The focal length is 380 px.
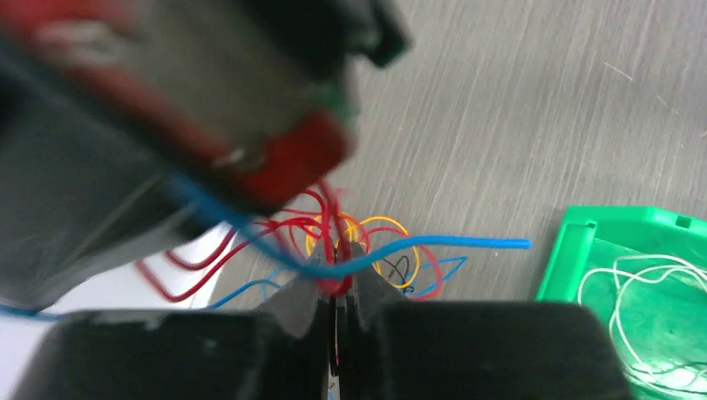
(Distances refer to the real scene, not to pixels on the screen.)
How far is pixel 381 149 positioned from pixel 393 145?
1.3cm

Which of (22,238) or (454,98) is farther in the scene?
(454,98)

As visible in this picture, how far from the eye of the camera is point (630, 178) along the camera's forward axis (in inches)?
12.01

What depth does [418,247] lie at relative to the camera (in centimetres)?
35.2

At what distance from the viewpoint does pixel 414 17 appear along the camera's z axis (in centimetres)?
41.4

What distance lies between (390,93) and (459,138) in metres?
0.09

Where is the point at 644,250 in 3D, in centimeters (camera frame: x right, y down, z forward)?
(20.9, 3.6, 27.1)

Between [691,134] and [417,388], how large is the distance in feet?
1.23

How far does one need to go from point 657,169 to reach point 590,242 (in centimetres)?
9.9

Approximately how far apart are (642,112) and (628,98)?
0.02m

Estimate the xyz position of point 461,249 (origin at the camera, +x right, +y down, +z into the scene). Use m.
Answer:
(0.097, 0.044, 0.338)

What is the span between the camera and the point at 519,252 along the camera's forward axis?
1.052ft

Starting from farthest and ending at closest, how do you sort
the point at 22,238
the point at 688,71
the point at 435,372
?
1. the point at 688,71
2. the point at 22,238
3. the point at 435,372

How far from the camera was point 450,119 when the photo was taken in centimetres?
37.1

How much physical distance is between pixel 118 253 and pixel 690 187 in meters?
0.38

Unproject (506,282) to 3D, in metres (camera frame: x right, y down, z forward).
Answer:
(0.129, 0.070, 0.318)

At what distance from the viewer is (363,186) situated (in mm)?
385

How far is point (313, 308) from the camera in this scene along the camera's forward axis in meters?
0.08

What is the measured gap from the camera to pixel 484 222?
1.103 ft

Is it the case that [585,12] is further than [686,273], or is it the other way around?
[585,12]

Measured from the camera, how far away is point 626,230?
0.25m

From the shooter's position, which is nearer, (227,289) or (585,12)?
(585,12)

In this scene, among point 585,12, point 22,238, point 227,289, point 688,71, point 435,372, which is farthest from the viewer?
point 227,289
